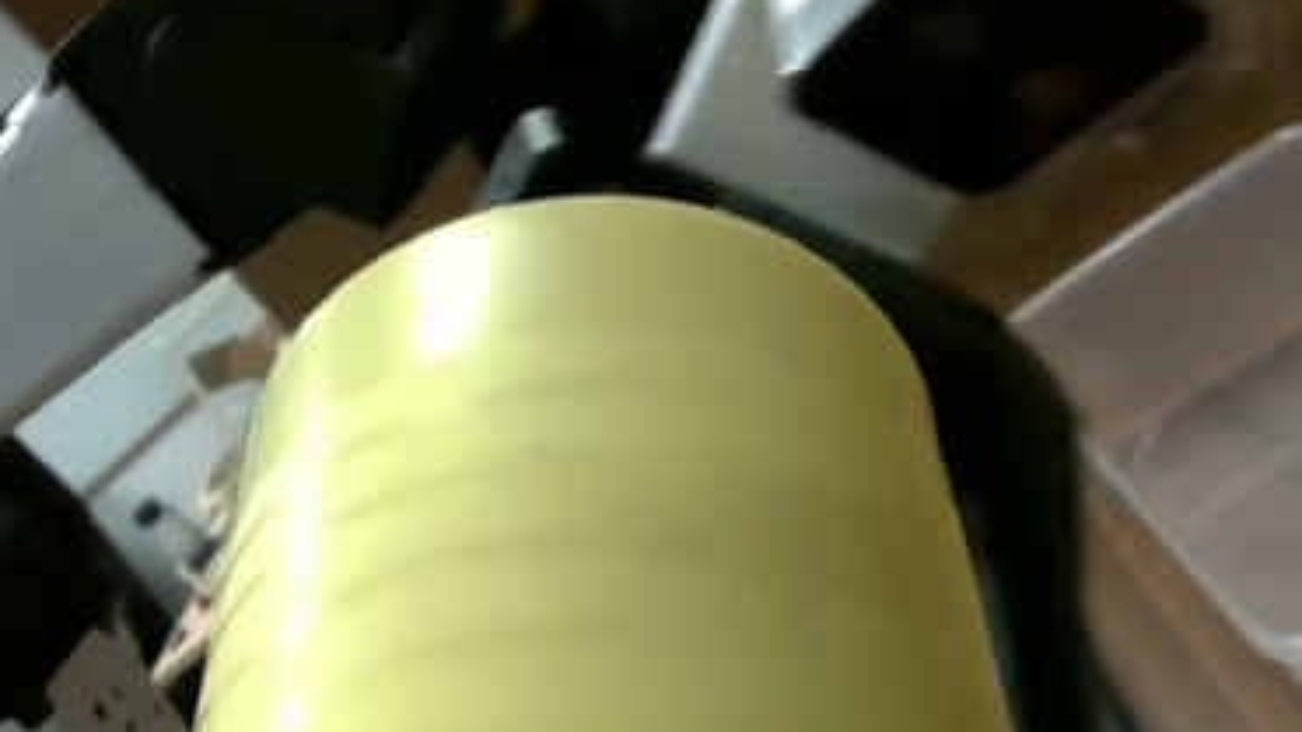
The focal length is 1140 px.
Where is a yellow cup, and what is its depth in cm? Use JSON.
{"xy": [603, 653], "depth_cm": 7.2}
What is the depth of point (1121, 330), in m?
0.62
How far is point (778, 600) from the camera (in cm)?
7.6
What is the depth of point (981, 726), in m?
0.08
